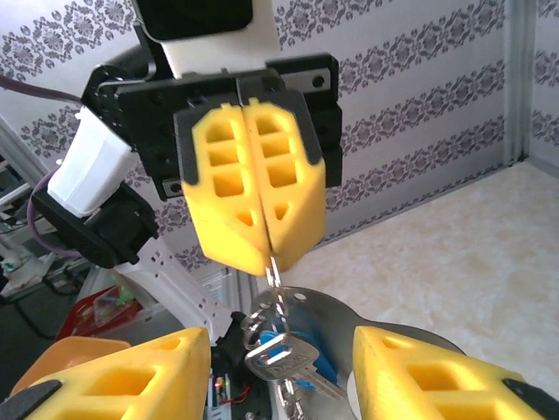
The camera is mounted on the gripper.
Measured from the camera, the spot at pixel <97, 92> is 10in away.
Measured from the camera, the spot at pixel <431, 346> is 3in away.
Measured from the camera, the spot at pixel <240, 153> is 5in away.
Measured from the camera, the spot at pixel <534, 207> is 27in away.
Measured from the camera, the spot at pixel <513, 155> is 34in away.
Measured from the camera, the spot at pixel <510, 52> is 29in away.
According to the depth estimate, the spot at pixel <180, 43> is 6in from the camera.
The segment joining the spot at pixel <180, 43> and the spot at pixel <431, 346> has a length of 6in.
